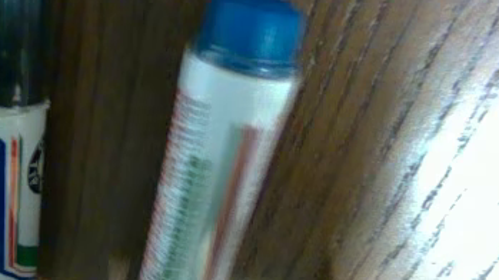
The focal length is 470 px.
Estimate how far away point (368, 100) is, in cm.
7.4
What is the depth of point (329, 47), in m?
0.072
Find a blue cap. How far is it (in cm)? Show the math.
Pixel: (250, 33)
Opposite edges: (203, 20), (299, 44)
Apparent size = √((299 − 203)² + (44 − 20)²) = 99 px
True size ≈ 1.3 cm
Depth = focal length × true size ÷ apparent size = 470 × 1.3 ÷ 99 = 6.2 cm
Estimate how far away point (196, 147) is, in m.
0.066
